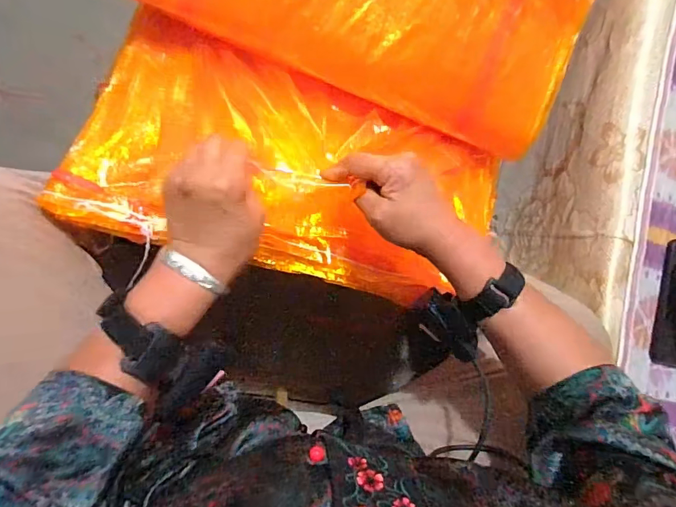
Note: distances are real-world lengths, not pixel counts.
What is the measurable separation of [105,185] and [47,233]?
0.065m

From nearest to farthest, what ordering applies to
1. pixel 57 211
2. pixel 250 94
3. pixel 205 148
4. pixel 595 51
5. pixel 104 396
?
pixel 104 396 → pixel 205 148 → pixel 57 211 → pixel 250 94 → pixel 595 51

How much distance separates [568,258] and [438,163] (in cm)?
26.1

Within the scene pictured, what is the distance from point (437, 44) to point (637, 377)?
483 mm

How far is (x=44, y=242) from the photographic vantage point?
0.386 metres

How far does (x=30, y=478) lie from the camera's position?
25.8cm

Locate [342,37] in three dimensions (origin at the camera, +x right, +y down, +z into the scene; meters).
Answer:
(0.005, -0.221, 0.432)

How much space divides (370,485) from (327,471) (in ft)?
0.089

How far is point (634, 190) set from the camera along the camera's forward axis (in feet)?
1.776

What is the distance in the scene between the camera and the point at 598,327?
1.664ft

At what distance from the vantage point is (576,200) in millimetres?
592

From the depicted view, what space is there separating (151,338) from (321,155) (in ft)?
0.731

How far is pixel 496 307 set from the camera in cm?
35.4

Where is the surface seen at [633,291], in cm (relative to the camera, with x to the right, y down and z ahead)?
(38.3, 5.0, 52.7)

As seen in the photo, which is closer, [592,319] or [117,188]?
[117,188]

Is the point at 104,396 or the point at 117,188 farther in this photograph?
the point at 117,188

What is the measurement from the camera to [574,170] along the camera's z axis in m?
0.606

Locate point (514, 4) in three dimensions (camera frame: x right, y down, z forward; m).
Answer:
(0.186, -0.261, 0.435)

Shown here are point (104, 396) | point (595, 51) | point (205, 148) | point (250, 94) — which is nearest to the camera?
point (104, 396)

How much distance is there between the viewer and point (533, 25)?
44.4cm

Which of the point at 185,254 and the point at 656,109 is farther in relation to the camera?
the point at 656,109

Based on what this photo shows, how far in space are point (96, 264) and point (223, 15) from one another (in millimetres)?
277

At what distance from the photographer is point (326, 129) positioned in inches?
18.14
